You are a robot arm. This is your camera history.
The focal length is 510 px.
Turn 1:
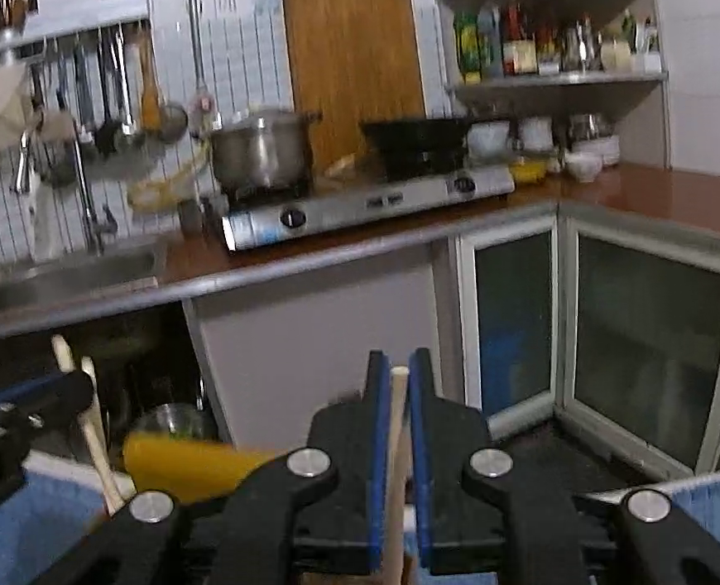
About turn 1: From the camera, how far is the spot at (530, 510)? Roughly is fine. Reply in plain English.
The range from the camera to the spot at (530, 510) is 0.07m.

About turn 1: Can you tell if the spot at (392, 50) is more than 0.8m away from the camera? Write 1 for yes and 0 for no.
1

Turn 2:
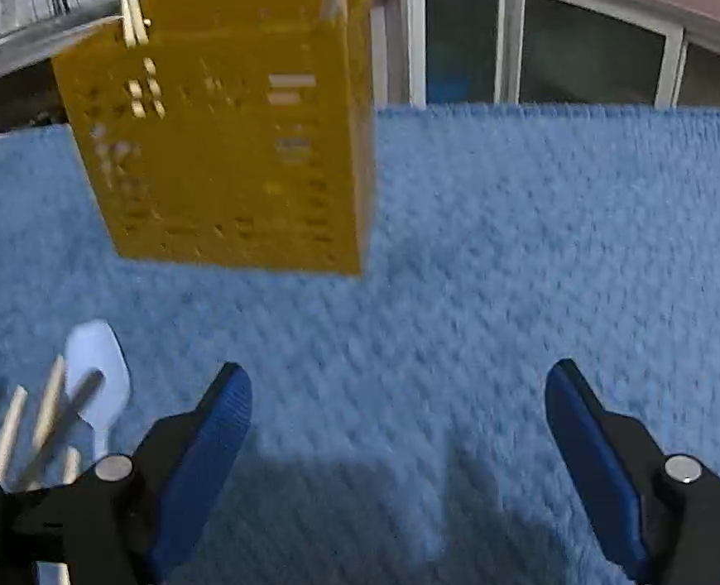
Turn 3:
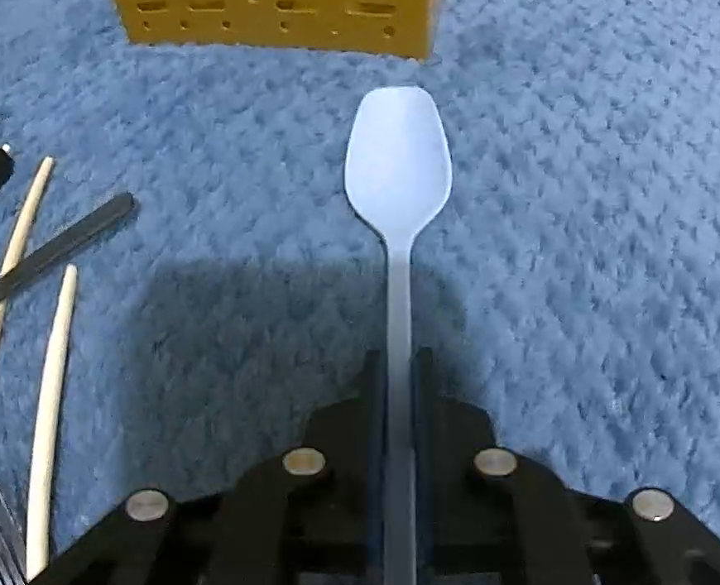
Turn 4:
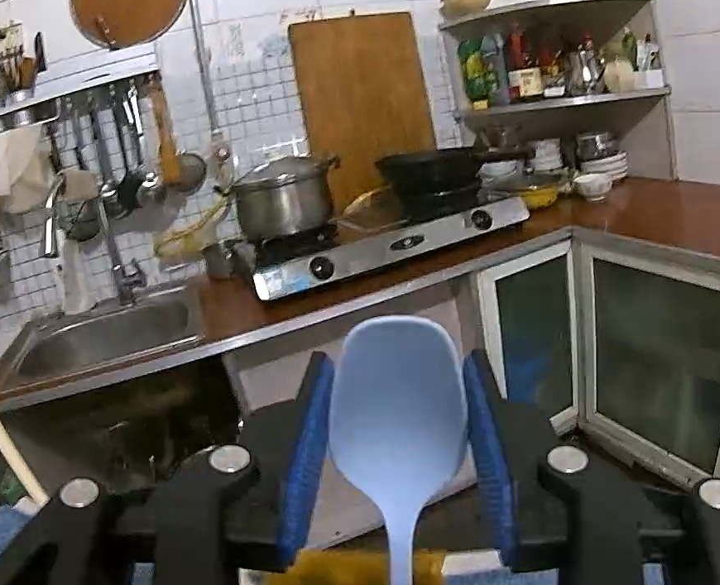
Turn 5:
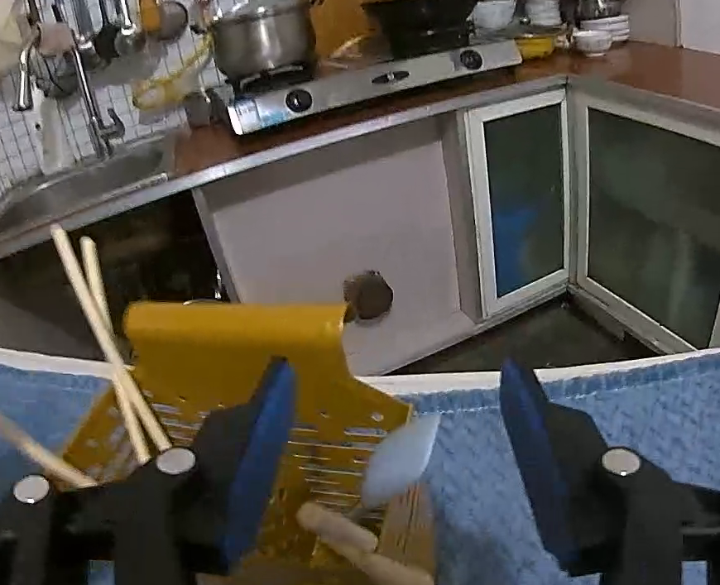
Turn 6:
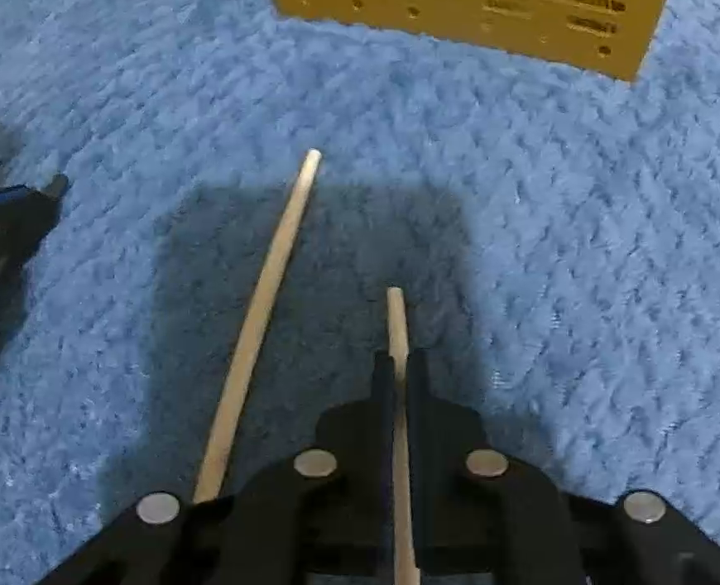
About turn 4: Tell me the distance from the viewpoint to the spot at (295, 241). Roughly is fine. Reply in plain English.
The spot at (295, 241) has a depth from the camera of 1.24m.

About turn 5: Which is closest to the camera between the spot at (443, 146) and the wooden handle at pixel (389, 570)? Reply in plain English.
For the spot at (443, 146) versus the wooden handle at pixel (389, 570), closer to the camera is the wooden handle at pixel (389, 570).

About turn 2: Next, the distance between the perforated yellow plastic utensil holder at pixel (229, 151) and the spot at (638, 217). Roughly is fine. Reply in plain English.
Measured point to point, the perforated yellow plastic utensil holder at pixel (229, 151) and the spot at (638, 217) are 0.24m apart.

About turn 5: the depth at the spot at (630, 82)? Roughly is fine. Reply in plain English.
The camera depth at the spot at (630, 82) is 0.95m.

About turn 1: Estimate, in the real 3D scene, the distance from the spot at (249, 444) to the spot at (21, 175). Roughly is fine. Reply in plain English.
The distance separating the spot at (249, 444) and the spot at (21, 175) is roughly 0.82m.

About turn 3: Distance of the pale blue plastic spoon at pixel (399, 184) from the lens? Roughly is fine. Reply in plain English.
Measured from the camera, the pale blue plastic spoon at pixel (399, 184) is 0.16m away.

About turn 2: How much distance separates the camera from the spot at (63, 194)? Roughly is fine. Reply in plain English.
The distance between the lens and the spot at (63, 194) is 0.35m.

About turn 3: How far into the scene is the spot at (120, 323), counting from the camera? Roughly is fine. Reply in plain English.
The range from the camera to the spot at (120, 323) is 0.14m.

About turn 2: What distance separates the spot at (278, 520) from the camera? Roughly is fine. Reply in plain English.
The spot at (278, 520) lies at roughly 0.17m from the camera.

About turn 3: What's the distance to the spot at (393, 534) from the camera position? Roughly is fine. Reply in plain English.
Measured from the camera, the spot at (393, 534) is 0.11m away.

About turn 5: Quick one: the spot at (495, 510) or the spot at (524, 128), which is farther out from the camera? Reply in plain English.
Looking at the spot at (524, 128) and the spot at (495, 510), the one further back is the spot at (524, 128).

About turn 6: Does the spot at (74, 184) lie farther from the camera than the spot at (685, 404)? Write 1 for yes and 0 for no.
1

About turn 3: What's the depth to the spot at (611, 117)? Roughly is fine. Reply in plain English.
The spot at (611, 117) is at a depth of 0.17m.

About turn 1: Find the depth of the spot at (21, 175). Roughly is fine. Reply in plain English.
Looking through the camera, the spot at (21, 175) is about 0.97m away.

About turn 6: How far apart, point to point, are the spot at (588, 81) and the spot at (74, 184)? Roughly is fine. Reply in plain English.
The real-world distance between the spot at (588, 81) and the spot at (74, 184) is approximately 0.20m.

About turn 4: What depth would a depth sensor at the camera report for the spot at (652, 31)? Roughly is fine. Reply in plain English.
The distance between the lens and the spot at (652, 31) is 1.30m.

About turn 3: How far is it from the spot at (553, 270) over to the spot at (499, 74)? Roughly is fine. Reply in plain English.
The 3D distance between the spot at (553, 270) and the spot at (499, 74) comes to 0.09m.

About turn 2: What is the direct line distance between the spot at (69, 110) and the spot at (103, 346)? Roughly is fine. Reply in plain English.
The vector from the spot at (69, 110) to the spot at (103, 346) has a length of 0.12m.

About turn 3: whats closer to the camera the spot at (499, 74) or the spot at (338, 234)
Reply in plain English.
Looking at the spot at (499, 74) and the spot at (338, 234), the camera sits closer to the spot at (338, 234).

